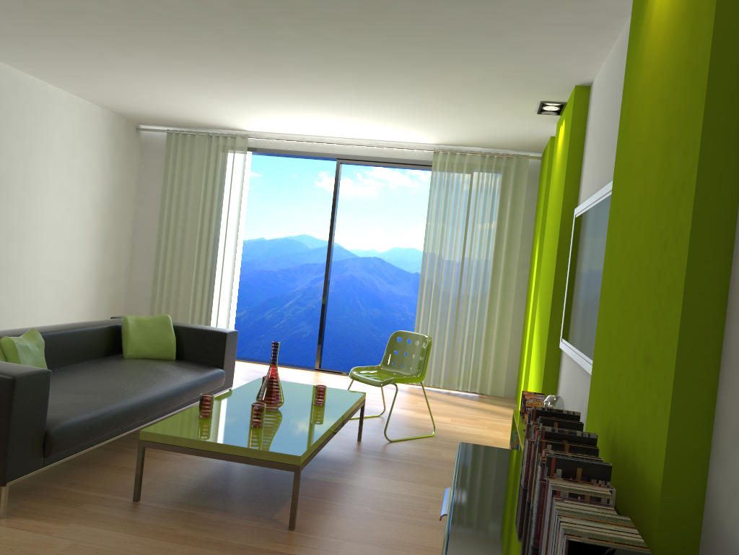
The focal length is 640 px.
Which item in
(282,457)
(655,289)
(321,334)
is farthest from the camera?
(321,334)

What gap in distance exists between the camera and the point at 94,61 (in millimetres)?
5062

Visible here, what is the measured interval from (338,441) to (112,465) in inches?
60.6

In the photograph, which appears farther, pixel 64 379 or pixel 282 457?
pixel 64 379

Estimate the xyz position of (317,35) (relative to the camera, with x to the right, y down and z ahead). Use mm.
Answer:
(-324, -1497, 3969)

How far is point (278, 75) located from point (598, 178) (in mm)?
2577

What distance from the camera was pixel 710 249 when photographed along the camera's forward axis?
156cm

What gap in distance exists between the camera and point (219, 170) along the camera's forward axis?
737 cm

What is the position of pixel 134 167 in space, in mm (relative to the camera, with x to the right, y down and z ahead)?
(-2777, -1301, 7566)

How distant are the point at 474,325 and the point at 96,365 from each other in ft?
12.8

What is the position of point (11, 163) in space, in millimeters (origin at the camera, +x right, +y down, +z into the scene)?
(-3153, -1000, 5631)

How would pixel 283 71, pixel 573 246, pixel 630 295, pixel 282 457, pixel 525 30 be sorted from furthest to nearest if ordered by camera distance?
pixel 283 71, pixel 573 246, pixel 525 30, pixel 282 457, pixel 630 295

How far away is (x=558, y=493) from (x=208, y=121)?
20.7ft

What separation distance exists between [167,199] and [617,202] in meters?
6.00

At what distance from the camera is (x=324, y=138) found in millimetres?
7224

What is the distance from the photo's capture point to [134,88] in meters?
5.82

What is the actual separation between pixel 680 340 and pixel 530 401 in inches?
99.3

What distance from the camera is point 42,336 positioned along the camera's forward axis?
4033 mm

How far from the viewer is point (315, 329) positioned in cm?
1348

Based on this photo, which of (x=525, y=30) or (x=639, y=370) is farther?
(x=525, y=30)

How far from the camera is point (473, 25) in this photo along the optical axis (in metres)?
3.55

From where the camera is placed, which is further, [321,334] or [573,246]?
[321,334]

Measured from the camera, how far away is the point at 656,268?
184 cm
